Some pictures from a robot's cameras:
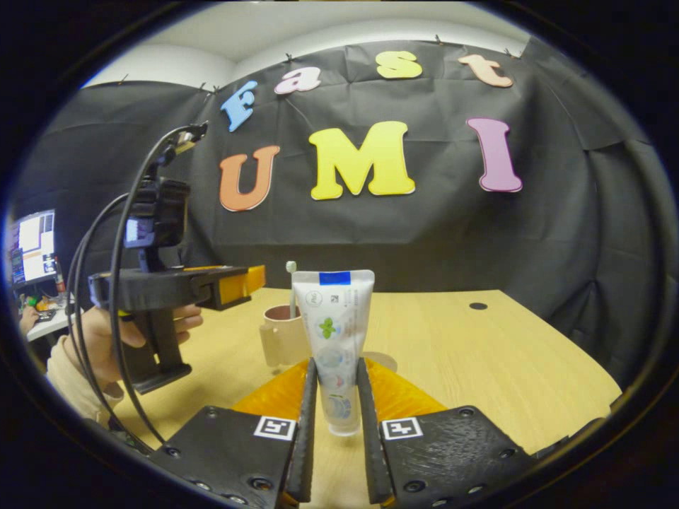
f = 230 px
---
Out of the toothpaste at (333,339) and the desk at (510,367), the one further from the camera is the desk.
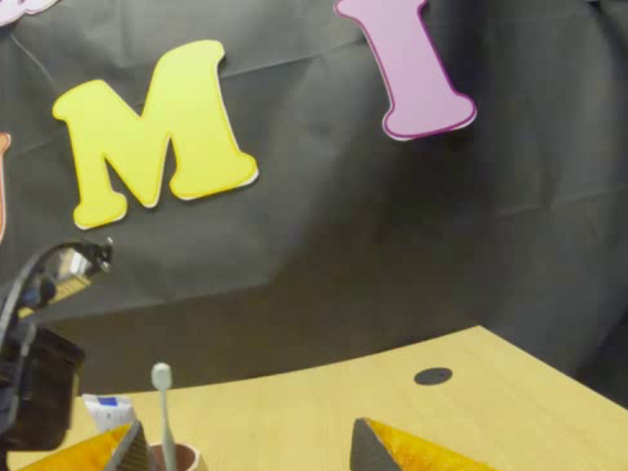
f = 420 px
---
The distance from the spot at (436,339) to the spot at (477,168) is 32.7 cm.
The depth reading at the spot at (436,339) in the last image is 66.4 cm.
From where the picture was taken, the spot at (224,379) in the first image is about 28.5 cm away.
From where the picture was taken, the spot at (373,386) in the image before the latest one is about 10.0 cm away.
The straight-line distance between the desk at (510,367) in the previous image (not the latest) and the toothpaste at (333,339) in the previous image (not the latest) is 35.2 cm.
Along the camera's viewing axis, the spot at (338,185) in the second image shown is 63.3 cm out.
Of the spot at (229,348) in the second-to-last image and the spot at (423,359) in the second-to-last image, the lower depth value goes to the spot at (423,359) in the second-to-last image.
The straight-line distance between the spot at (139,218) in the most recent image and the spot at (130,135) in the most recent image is 17.4 cm.
